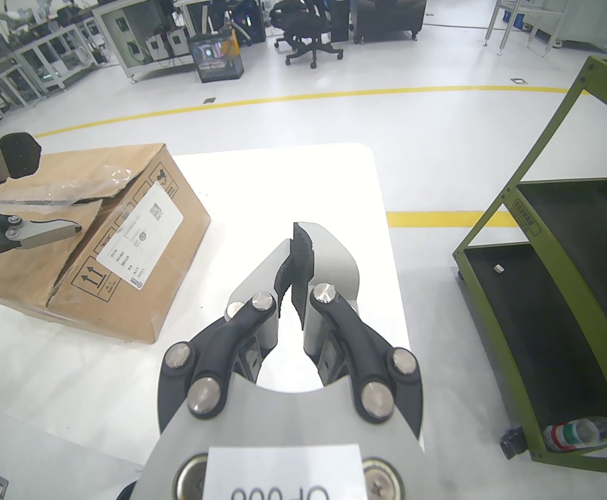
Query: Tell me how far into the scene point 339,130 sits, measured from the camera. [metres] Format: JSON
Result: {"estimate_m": 1.648}
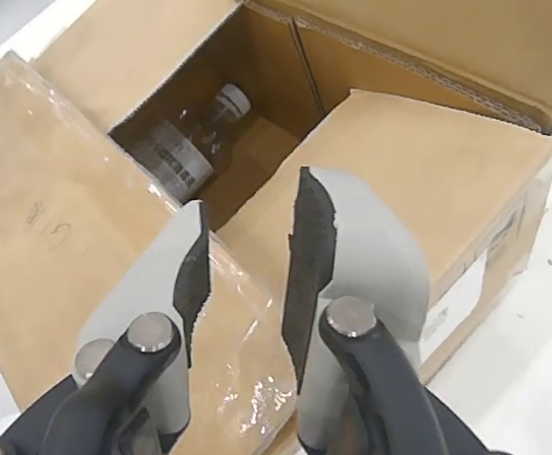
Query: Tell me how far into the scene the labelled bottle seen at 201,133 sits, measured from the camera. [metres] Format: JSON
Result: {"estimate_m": 0.402}
